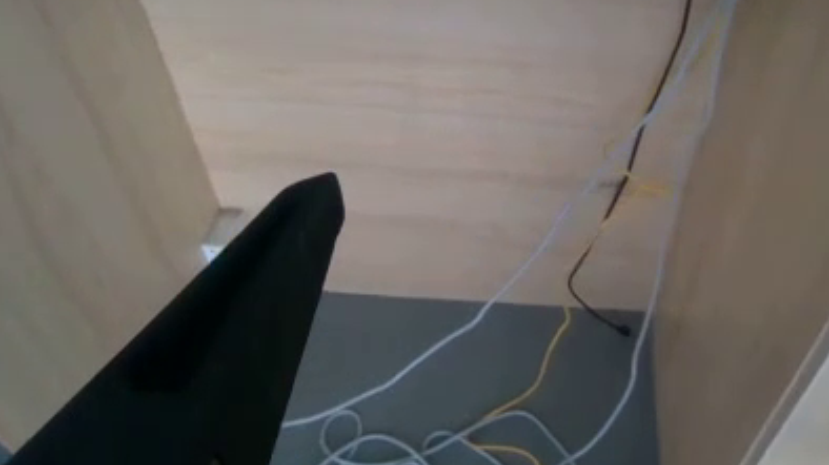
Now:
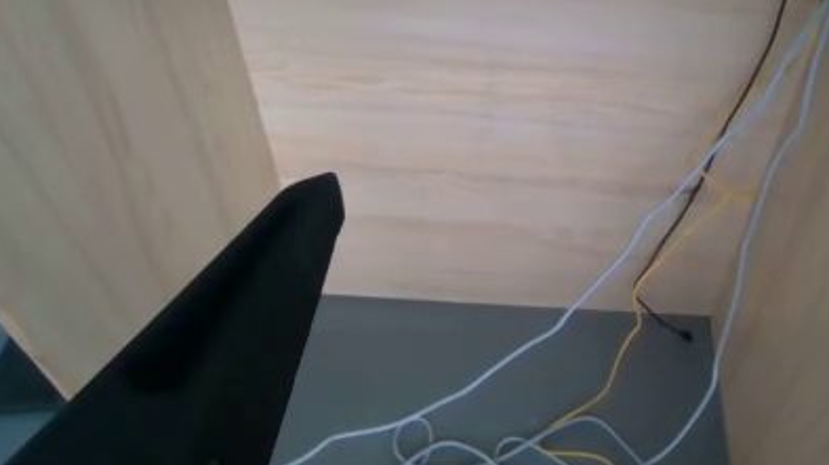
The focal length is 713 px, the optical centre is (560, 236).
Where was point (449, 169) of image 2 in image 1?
[375, 161]
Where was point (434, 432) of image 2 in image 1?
[363, 425]
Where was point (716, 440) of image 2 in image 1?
[647, 435]
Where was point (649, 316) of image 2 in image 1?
[583, 311]
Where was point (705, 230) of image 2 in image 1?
[636, 224]
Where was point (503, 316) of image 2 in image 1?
[441, 310]
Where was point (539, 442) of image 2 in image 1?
[467, 436]
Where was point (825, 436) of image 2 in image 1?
[726, 429]
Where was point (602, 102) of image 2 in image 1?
[522, 94]
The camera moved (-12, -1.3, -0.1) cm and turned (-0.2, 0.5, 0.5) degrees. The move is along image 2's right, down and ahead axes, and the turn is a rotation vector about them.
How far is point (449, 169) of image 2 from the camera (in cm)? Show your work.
Same point in image 1: (375, 161)
Lens distortion: small
Without the rotation = (375, 161) rotated by (0.2, -0.5, -0.5) degrees = (368, 160)
Shift in x = 368 - 449 = -81 px
Pixels from centre = 368 - 560 = -192 px
Depth = (focal length * move right - pixels from centre * move ahead) / shift = (713 * (-12) - (-192) * (-0.1)) / (-81) = (-8556 - 19.2) / (-81) = -8575.2 / (-81) = 105.9 cm
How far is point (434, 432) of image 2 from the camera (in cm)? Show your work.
Same point in image 1: (363, 425)
Lens distortion: small
Without the rotation = (363, 425) rotated by (0.2, -0.5, -0.5) degrees = (358, 425)
Shift in x = 358 - 434 = -76 px
Pixels from centre = 358 - 560 = -202 px
Depth = (focal length * move right - pixels from centre * move ahead) / shift = (713 * (-12) - (-202) * (-0.1)) / (-76) = (-8556 - 20.2) / (-76) = -8576.2 / (-76) = 112.8 cm
